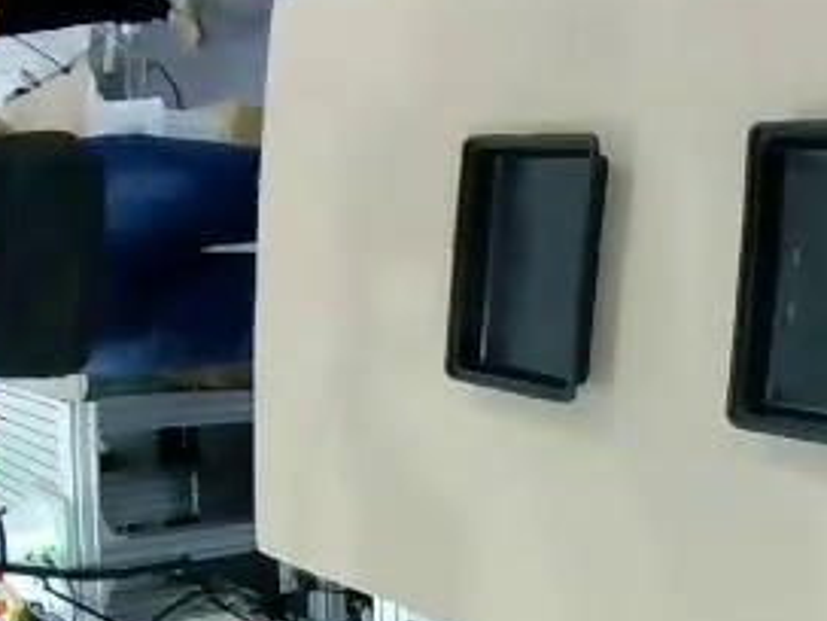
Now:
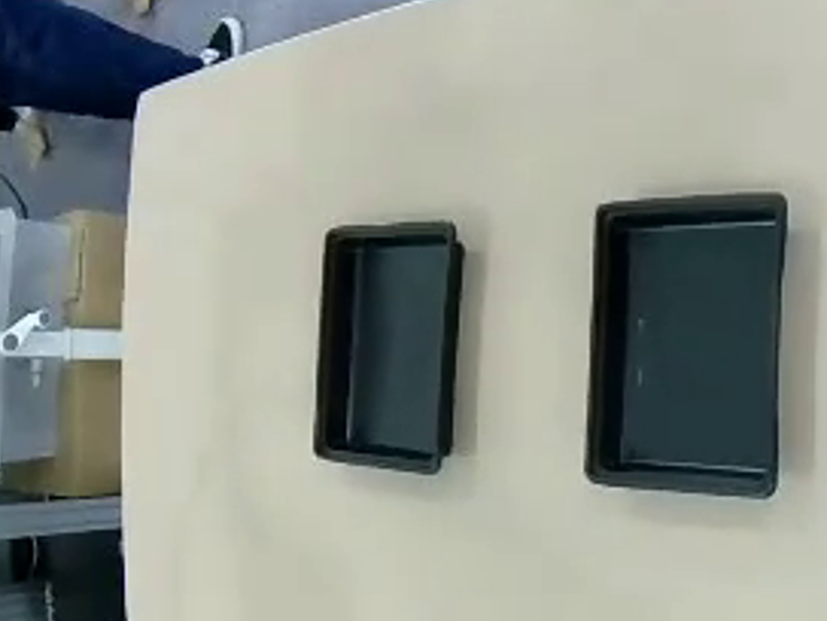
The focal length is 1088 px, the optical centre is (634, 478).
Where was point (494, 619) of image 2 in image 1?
[624, 559]
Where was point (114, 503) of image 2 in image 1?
[250, 404]
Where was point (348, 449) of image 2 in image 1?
[480, 369]
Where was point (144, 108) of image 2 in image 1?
[280, 4]
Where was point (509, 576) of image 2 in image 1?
[642, 516]
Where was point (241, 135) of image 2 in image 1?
[379, 35]
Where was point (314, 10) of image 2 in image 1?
out of view
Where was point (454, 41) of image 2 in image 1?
out of view
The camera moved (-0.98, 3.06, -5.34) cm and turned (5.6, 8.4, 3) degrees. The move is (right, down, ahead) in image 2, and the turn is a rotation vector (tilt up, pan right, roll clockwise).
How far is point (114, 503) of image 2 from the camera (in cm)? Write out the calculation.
In image 1: (250, 404)
Lens distortion: too large to triangulate
Depth by eye ≈ 200.5 cm
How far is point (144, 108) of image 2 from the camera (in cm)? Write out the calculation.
In image 1: (280, 4)
Lens distortion: too large to triangulate
Depth by eye ≈ 103.5 cm
